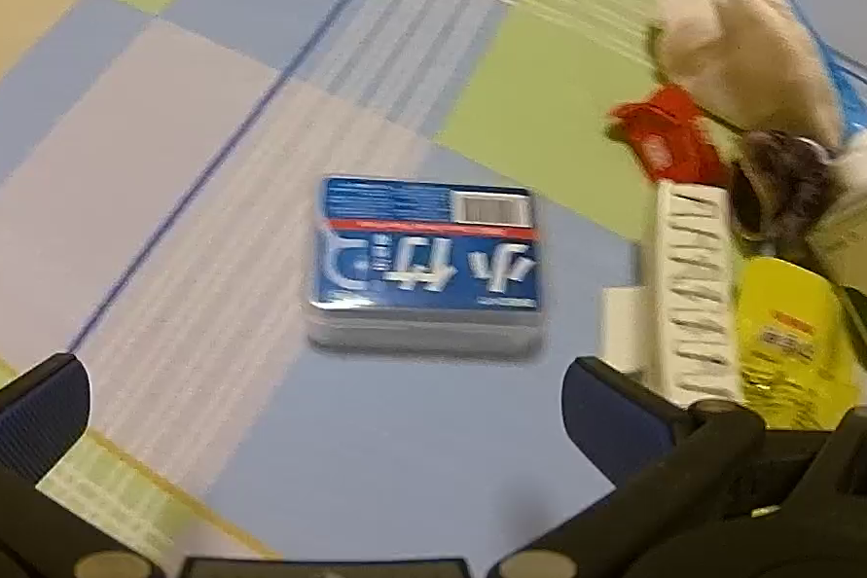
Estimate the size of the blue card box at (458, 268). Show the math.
Real size ≈ 7.9 cm
Endpoints: (311, 260), (543, 274)
Apparent size = sqrt((543 - 311)^2 + (274 - 260)^2) = 232 px
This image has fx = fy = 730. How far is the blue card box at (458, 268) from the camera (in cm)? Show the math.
Depth = focal length * real size / apparent size = 730 * 7.9 / 232 = 24.9 cm
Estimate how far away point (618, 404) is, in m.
0.112
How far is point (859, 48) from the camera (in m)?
0.336
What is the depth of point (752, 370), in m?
0.231
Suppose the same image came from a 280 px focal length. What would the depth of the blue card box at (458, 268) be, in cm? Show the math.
Depth = focal length * real size / apparent size = 280 * 7.9 / 232 = 9.5 cm
